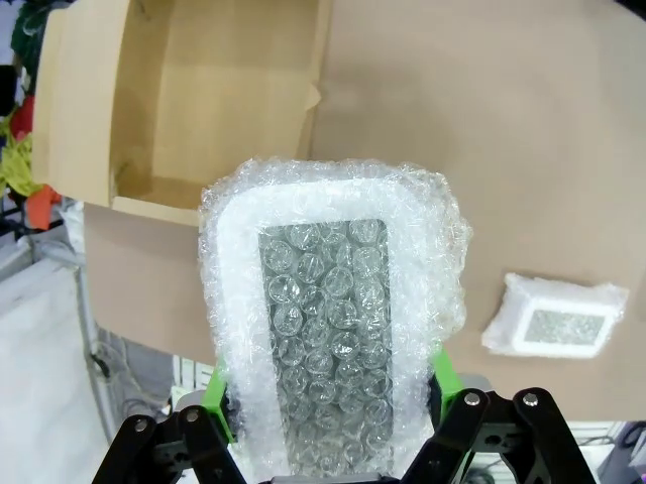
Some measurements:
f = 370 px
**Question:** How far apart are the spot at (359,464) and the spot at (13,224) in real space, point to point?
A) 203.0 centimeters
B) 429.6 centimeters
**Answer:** A

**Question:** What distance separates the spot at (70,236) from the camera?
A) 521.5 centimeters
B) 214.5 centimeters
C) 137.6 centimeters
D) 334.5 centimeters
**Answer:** C

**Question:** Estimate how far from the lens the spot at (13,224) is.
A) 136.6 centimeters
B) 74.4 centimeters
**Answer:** A

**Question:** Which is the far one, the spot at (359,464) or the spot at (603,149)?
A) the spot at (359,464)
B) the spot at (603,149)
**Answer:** B

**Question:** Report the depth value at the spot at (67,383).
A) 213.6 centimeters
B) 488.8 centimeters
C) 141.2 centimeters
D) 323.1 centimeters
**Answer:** C

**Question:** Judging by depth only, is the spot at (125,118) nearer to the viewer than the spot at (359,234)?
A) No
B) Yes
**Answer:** A

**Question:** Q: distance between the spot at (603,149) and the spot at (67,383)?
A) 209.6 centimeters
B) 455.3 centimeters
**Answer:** A

